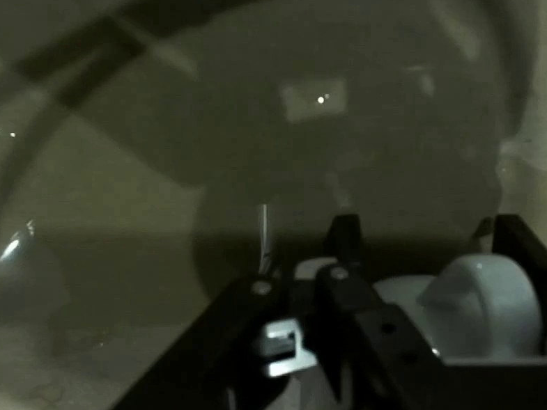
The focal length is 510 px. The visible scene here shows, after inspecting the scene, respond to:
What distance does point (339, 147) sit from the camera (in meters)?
0.15

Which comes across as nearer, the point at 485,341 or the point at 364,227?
the point at 485,341

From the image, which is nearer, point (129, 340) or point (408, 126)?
point (408, 126)

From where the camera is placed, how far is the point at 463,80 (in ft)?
0.47

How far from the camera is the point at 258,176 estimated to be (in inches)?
6.21

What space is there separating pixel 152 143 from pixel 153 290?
0.172 ft

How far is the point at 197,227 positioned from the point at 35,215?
0.05 m

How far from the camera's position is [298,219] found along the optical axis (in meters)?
0.17

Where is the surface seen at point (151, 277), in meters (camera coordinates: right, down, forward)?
(-0.039, 0.024, 0.174)

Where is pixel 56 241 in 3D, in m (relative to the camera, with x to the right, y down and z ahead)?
(-0.065, 0.011, 0.167)

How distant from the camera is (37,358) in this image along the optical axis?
18.8 cm

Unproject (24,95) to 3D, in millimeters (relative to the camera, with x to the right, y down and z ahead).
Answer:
(-65, -29, 145)

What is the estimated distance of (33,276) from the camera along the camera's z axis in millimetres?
172

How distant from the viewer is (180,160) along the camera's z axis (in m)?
0.15

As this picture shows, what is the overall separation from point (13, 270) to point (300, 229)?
3.53 inches

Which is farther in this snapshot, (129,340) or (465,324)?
(129,340)

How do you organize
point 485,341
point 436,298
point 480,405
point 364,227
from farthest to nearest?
point 364,227
point 436,298
point 485,341
point 480,405

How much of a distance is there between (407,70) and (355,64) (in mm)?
16

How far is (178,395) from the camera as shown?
0.293ft

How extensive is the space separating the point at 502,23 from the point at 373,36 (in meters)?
0.04

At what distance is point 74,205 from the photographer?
0.528 feet

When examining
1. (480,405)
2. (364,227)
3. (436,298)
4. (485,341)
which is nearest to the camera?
(480,405)

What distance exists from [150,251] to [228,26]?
2.95 inches
